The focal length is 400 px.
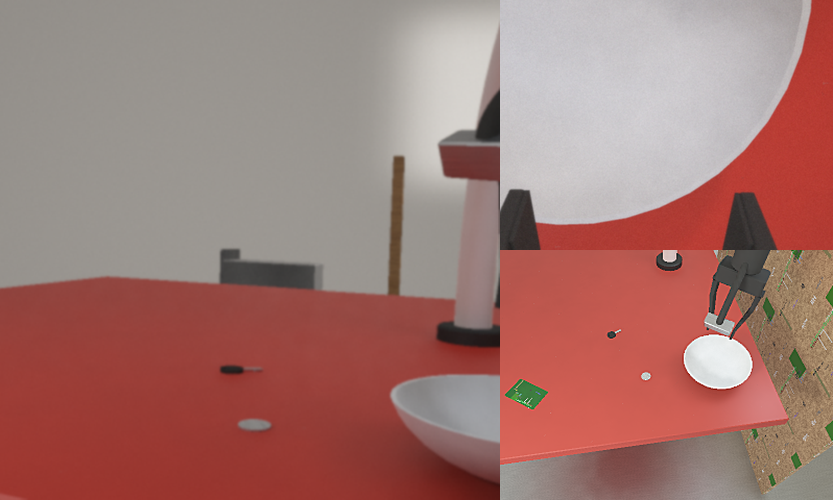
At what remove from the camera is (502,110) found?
171 millimetres

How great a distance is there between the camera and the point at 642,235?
225 mm

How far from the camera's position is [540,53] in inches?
6.59

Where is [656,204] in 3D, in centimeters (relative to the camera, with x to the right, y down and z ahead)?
(-0.4, 3.3, 17.0)

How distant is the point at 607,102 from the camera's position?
0.182 metres

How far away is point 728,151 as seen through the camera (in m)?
0.164

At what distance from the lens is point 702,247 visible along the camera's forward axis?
0.235 meters

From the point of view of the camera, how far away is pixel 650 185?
0.571 ft

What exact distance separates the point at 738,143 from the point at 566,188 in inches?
2.98

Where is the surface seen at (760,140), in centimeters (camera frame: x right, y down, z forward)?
(4.8, 0.8, 20.8)

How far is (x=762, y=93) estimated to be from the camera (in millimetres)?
159

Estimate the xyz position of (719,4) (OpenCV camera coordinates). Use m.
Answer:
(0.021, -0.048, 0.162)

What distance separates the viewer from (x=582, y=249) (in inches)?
8.79

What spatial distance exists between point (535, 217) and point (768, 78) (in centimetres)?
10.8

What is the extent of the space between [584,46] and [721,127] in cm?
6.7
